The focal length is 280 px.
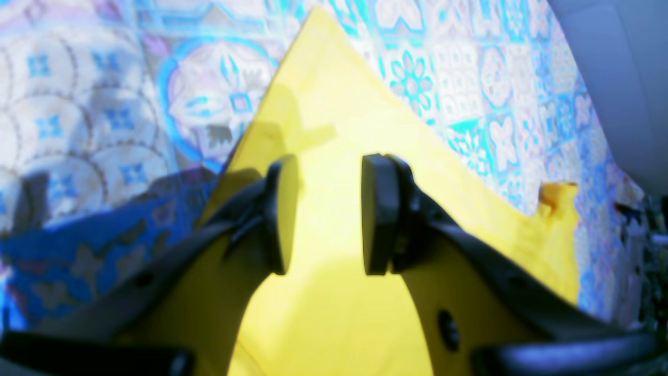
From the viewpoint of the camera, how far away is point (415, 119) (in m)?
0.288

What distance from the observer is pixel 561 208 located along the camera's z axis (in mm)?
453

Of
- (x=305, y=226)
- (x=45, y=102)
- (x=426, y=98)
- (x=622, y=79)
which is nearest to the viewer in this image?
(x=45, y=102)

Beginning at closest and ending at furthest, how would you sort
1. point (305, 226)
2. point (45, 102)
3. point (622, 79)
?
point (45, 102), point (305, 226), point (622, 79)

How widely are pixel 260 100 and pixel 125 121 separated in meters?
0.079

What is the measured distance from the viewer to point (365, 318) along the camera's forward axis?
241 mm

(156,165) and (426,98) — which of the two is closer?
(156,165)

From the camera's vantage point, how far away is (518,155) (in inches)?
16.30

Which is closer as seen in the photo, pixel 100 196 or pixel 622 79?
pixel 100 196

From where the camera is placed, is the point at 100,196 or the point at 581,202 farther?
the point at 581,202

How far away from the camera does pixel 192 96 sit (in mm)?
172

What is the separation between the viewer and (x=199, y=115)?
0.174 meters

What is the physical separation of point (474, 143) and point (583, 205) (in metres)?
0.394

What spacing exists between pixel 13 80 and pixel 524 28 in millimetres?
585

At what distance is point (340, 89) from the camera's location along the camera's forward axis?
9.31 inches

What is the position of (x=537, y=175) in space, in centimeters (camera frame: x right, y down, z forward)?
(31.5, -2.5, 44.9)

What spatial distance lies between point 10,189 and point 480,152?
40.3cm

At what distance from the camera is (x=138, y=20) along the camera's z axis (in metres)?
0.158

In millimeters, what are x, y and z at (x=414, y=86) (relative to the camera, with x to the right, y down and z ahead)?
(76, -106, 290)

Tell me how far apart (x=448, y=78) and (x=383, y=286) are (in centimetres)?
24.2

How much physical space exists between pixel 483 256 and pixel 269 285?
0.159 meters

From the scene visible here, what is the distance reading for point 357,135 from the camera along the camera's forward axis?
9.62 inches

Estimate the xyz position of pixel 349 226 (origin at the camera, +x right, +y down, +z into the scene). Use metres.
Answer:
(0.008, 0.030, 0.236)
